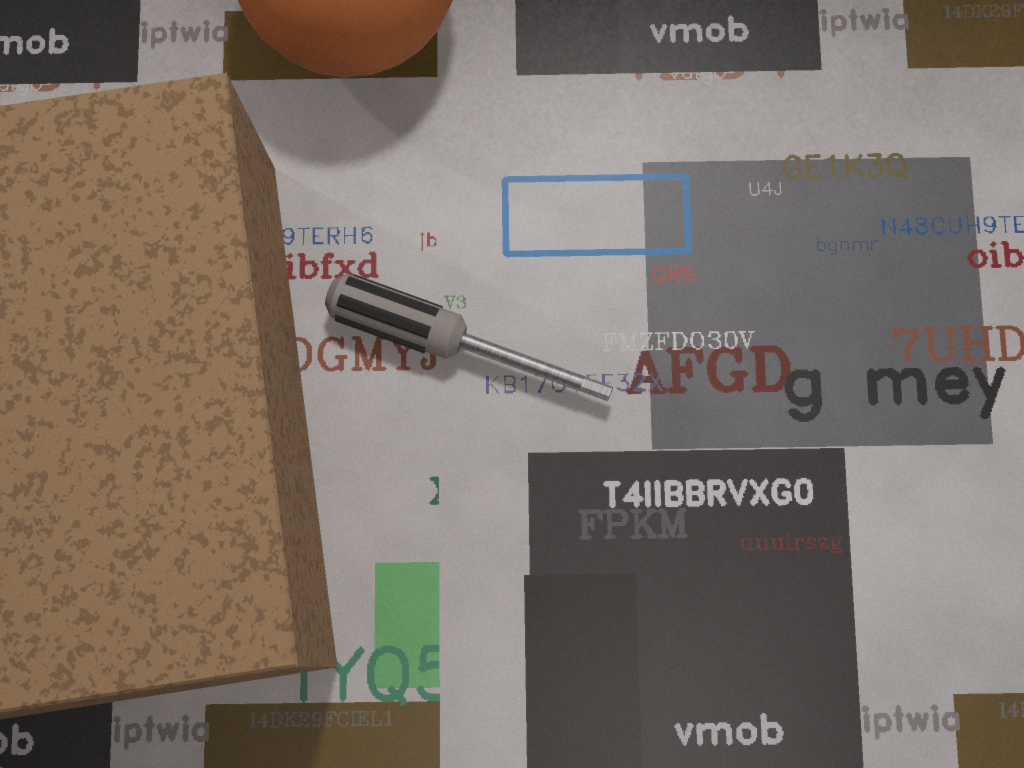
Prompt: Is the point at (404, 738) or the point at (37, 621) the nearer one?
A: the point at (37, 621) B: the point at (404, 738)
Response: A

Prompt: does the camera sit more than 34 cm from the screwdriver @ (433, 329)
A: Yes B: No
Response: A

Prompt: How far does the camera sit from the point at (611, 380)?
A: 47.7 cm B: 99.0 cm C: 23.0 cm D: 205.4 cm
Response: A

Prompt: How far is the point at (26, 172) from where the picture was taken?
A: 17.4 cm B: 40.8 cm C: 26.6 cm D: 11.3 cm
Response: B

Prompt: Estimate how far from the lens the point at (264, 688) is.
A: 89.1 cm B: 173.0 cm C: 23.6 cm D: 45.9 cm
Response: D

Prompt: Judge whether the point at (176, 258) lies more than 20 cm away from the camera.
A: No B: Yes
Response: B

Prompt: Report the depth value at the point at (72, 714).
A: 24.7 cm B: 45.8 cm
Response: B

